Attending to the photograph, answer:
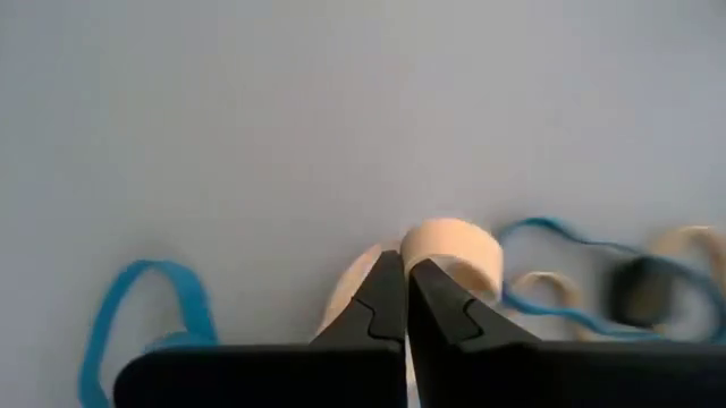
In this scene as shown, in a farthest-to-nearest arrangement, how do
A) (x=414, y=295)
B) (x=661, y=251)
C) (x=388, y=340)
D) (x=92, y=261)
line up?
(x=661, y=251), (x=92, y=261), (x=414, y=295), (x=388, y=340)

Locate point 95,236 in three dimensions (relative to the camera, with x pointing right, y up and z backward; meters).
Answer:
(-0.163, -0.018, -0.218)

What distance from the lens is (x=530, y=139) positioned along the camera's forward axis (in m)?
0.251

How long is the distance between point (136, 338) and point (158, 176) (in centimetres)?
9.6

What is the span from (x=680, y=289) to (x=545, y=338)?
0.102 metres

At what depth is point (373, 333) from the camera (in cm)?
6.2

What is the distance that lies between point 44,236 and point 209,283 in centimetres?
9.9

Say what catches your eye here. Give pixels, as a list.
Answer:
- tan rubber band (455,249)

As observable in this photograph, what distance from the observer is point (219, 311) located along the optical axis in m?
0.221

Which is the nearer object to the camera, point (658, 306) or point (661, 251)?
point (658, 306)

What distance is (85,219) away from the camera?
21.9 cm

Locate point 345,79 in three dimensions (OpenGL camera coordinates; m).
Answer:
(-0.016, 0.082, -0.243)

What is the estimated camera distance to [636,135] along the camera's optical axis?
0.849 ft

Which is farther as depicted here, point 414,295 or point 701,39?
point 701,39

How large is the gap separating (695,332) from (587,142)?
0.478 feet

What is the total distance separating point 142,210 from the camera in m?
0.222

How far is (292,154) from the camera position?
0.770 feet

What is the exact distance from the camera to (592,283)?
24.2cm
